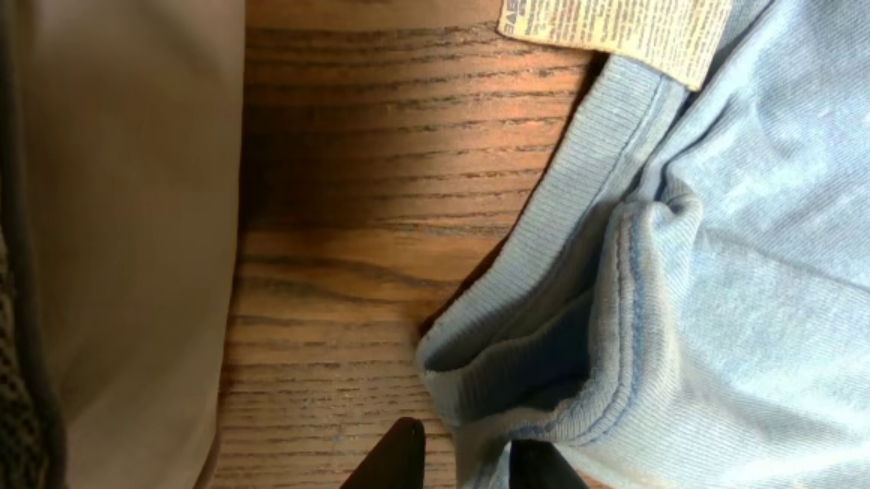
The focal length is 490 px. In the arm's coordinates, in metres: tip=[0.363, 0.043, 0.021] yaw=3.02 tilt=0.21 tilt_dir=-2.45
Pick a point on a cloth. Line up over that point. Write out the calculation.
Cloth: pixel (695, 332)
Where the gripper would land: (453, 379)
Offset right in the image ≈ 0.061 m
Offset up in the image ≈ 0.010 m
Image right, in the arm's axes = (cos(yaw), sin(yaw)) = (cos(3.02), sin(3.02)) = (-0.993, 0.121)
Image up, in the arm's axes = (-sin(yaw), cos(yaw)) = (-0.121, -0.993)
Move = offset right · image right + offset up · image up = 0.061 · (-0.993, 0.121) + 0.010 · (-0.121, -0.993) = (-0.062, -0.003) m
New position = tip + move = (0.363, 0.043) + (-0.062, -0.003) = (0.301, 0.040) m
Distance to move = √((-0.062)² + (-0.003)²) = 0.062 m
Lined up before the move (within 0.02 m)? 0.062 ≥ 0.02, so no
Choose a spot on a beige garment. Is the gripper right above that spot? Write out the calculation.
Beige garment: pixel (131, 62)
Where the gripper would land: (453, 379)
Offset right in the image ≈ -0.052 m
Offset up in the image ≈ 0.068 m
Image right, in the arm's axes = (cos(yaw), sin(yaw)) = (cos(3.02), sin(3.02)) = (-0.993, 0.121)
Image up, in the arm's axes = (-sin(yaw), cos(yaw)) = (-0.121, -0.993)
Move = offset right · image right + offset up · image up = -0.052 · (-0.993, 0.121) + 0.068 · (-0.121, -0.993) = (0.043, -0.074) m
New position = tip + move = (0.363, 0.043) + (0.043, -0.074) = (0.406, -0.031) m
Distance to move = √(0.043² + (-0.074)²) = 0.086 m
Lined up (within 0.02 m)? 0.086 ≥ 0.02, so no
